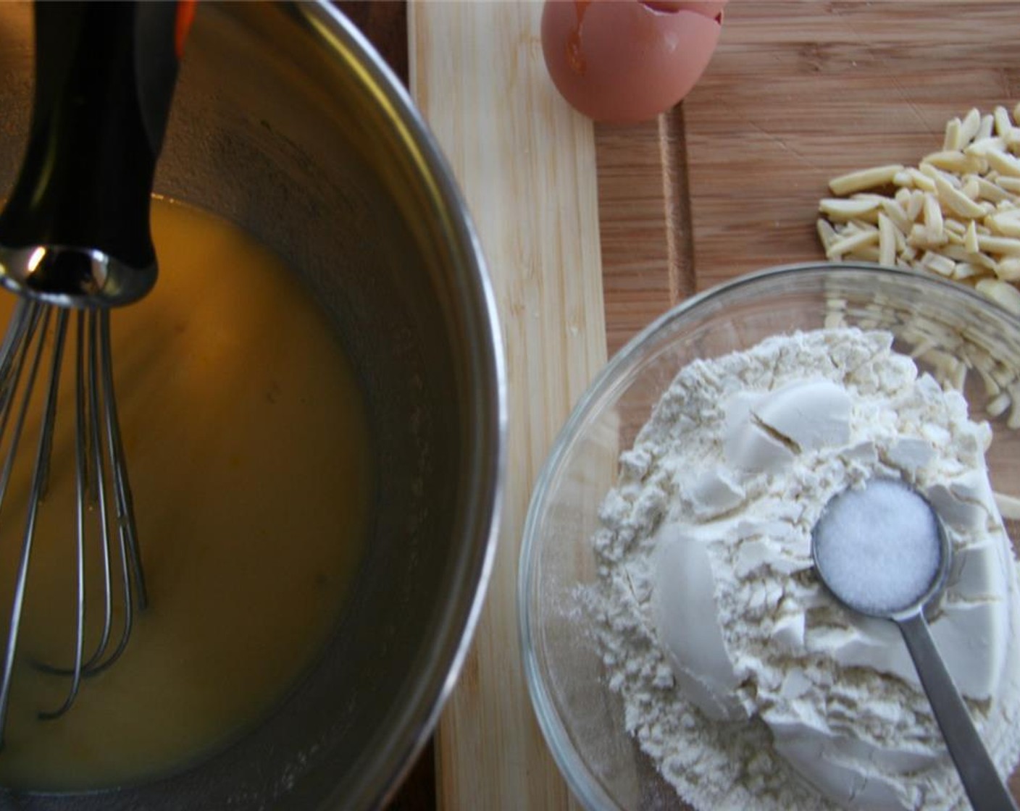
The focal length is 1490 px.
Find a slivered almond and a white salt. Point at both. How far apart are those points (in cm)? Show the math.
Slivered almond: pixel (864, 179), depth ≈ 36.3 cm
White salt: pixel (878, 547), depth ≈ 31.9 cm
Gap across the image ≈ 8.6 cm
Depth gap = 36.3 − 31.9 = 4.4 cm
Total distance = √(gap across the image² + depth gap²) = √(8.6² + 4.4²) = 9.7 cm
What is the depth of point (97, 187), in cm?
27.6
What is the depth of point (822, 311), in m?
0.359
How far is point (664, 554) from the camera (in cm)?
32.7
